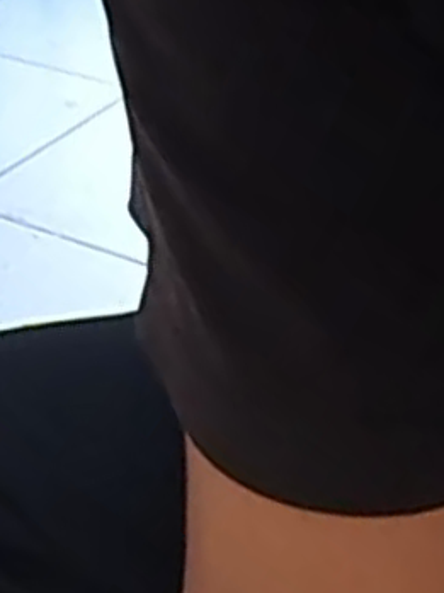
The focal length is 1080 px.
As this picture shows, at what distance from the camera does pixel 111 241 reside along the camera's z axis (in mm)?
1014

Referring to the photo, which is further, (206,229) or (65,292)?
(65,292)

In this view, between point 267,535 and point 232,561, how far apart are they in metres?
0.01

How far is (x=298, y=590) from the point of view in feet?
0.80

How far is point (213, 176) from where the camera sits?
0.746ft

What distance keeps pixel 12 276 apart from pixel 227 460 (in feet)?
2.10

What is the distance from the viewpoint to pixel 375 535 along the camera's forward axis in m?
0.24

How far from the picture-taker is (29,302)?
33.91 inches

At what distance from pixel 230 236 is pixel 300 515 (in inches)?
2.50

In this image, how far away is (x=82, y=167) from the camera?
3.365 feet

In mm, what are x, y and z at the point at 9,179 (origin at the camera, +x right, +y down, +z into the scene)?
(-191, -104, 973)

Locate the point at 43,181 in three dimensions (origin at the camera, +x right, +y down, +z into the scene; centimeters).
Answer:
(-16.4, -10.5, 99.8)

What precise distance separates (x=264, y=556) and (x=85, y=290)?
2.163ft

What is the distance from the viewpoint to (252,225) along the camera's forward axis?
228mm

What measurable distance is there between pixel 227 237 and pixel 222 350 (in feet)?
0.09

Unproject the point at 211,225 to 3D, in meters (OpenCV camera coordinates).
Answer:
(-0.002, -0.015, 0.232)

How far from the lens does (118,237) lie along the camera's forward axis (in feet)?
3.33

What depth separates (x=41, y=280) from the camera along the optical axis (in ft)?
2.87

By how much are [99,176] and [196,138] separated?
0.82 meters

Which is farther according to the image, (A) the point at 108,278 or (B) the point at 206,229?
(A) the point at 108,278
